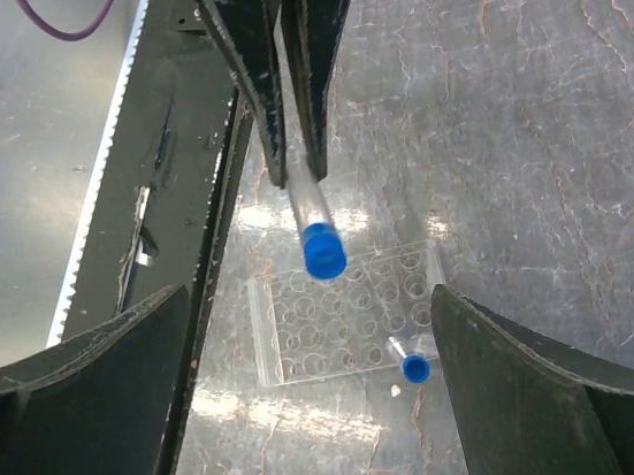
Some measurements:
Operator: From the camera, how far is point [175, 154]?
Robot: 40.0 cm
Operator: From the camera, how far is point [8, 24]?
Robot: 49.9 cm
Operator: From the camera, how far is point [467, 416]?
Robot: 11.7 cm
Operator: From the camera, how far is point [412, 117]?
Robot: 35.7 cm
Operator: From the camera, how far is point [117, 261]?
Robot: 38.3 cm
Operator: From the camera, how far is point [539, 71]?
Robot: 34.2 cm
